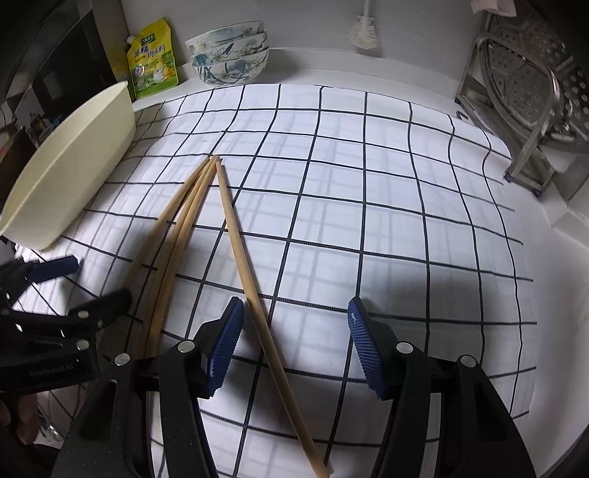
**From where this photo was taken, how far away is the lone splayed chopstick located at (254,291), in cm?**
12.8

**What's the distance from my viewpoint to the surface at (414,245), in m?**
0.139

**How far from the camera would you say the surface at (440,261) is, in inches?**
5.2

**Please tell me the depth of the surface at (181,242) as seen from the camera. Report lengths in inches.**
5.7

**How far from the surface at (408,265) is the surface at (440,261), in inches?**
1.0

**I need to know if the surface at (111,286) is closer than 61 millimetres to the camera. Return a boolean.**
False

